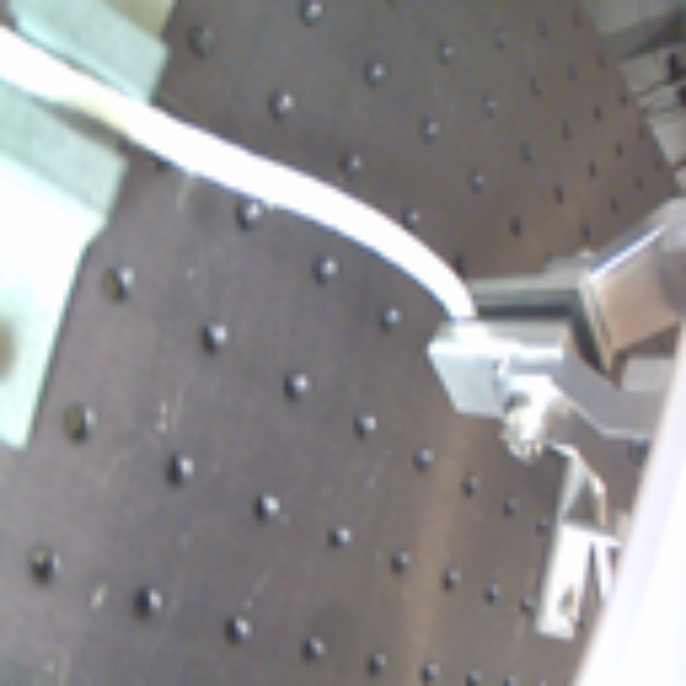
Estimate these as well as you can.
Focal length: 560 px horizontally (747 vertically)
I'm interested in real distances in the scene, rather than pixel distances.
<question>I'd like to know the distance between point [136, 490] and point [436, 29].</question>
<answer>Approximately 145 mm</answer>
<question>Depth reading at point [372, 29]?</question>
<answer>Approximately 162 mm</answer>
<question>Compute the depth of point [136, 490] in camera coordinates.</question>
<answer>Approximately 120 mm</answer>
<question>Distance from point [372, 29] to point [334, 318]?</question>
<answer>Approximately 69 mm</answer>
